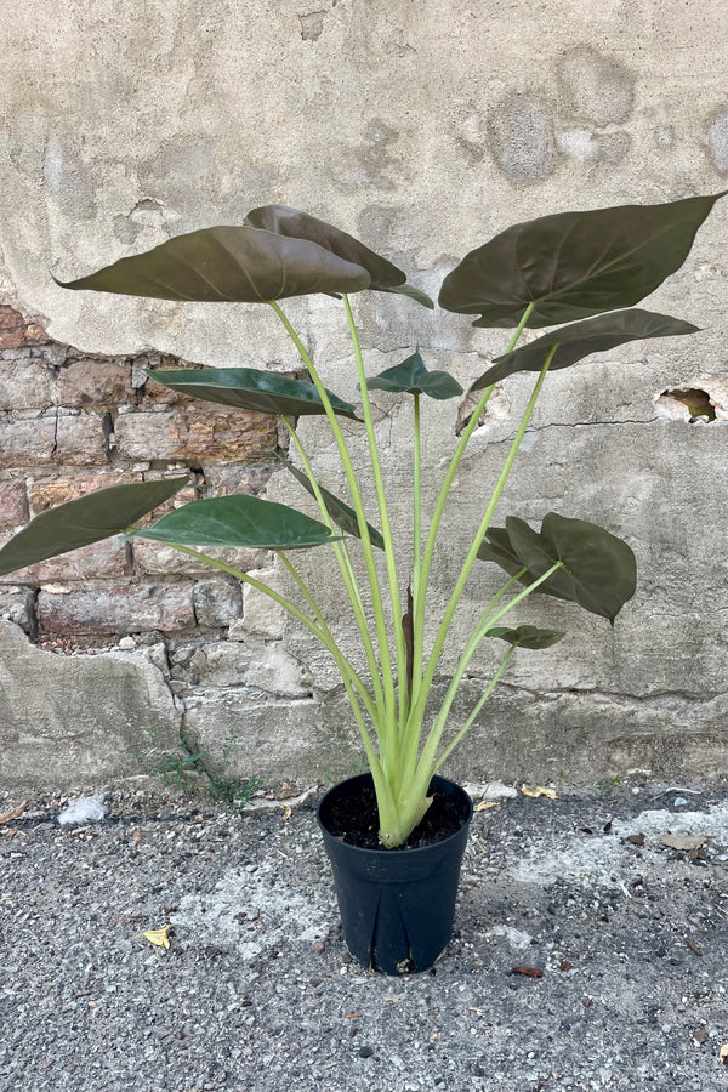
Q1. Depth of the red brick at (194, 434) from the viewer?
A1. Estimated at 139 cm.

Q2. How far away does the plant pot rim at (382, 848) sit from the point where this was shot?
A2. Maybe 108 cm.

Q3. Which of these two is further from the camera: the pale green stem at (364, 545), point (68, 426)?
A3. I'd go with point (68, 426).

Q4. Estimate depth: the black plastic pot at (396, 888).
A4. 105 cm or so.

